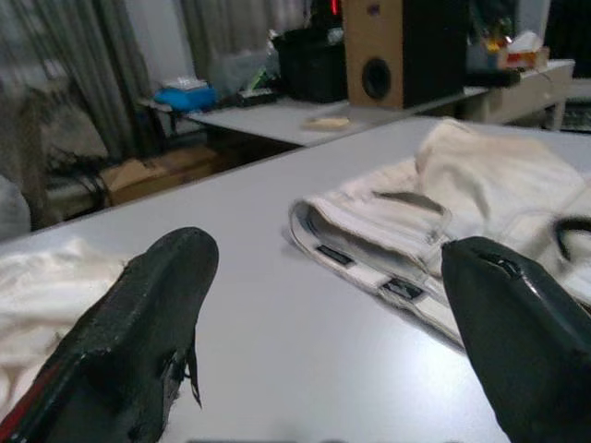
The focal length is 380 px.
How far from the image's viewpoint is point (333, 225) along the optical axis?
428mm

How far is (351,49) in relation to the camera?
1043 mm

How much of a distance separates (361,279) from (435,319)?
0.082 metres

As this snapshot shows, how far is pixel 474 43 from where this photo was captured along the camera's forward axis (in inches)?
45.90

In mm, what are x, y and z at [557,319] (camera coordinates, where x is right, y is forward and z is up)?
(44, 63, -16)

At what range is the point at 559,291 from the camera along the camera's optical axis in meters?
0.069

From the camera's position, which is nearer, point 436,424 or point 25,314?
point 436,424

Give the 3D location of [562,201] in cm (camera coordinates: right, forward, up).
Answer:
(28.3, 39.6, 2.4)

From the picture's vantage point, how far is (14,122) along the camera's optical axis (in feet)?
3.360

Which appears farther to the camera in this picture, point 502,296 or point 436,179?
point 436,179

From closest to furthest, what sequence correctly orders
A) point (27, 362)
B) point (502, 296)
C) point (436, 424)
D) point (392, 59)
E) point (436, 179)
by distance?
1. point (502, 296)
2. point (436, 424)
3. point (27, 362)
4. point (436, 179)
5. point (392, 59)

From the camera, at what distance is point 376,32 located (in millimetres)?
953

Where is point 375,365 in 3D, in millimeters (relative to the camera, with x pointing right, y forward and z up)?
(56, 272, -103)

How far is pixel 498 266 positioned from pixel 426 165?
0.471 m

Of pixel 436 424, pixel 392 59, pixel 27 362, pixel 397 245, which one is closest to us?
pixel 436 424

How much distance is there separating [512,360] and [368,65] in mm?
1058

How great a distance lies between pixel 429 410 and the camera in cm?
23.6

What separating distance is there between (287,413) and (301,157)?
0.552 meters

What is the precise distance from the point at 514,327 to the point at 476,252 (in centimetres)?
2.1

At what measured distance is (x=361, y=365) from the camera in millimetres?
273

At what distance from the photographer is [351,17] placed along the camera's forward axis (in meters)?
1.002

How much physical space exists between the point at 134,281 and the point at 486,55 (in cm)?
133.8

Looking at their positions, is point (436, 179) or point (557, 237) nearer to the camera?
point (557, 237)
